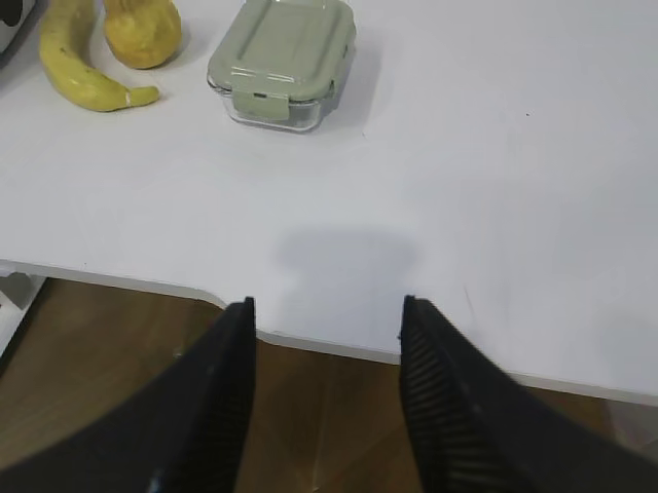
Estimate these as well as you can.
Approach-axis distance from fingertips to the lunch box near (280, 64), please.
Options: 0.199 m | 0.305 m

0.305 m

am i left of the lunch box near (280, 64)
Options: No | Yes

No

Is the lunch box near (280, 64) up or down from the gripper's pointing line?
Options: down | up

up

